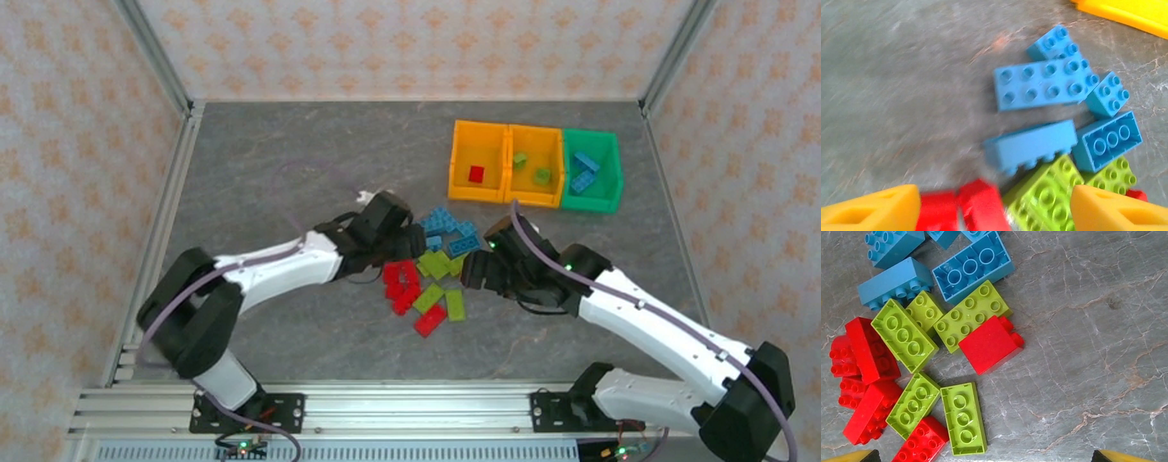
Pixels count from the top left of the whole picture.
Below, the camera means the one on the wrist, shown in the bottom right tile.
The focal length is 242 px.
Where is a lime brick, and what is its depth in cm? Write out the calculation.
Position in the image: (963, 416)
Opposite edges: (957, 384), (970, 454)
Size in the image = sqrt((970 - 957)^2 + (454 - 384)^2) = 71 px
Real size: about 6.4 cm
Distance from the camera = focal length * real size / size in the image = 242 * 6.4 / 71 = 21.8 cm
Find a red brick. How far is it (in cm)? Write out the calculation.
Position in the image: (918, 451)
Opposite edges: (906, 440), (932, 461)
Size in the image = sqrt((932 - 906)^2 + (461 - 440)^2) = 33 px
Real size: about 3.1 cm
Distance from the camera = focal length * real size / size in the image = 242 * 3.1 / 33 = 22.7 cm
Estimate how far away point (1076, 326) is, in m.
0.20
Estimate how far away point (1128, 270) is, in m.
0.18
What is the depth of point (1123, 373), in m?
0.19
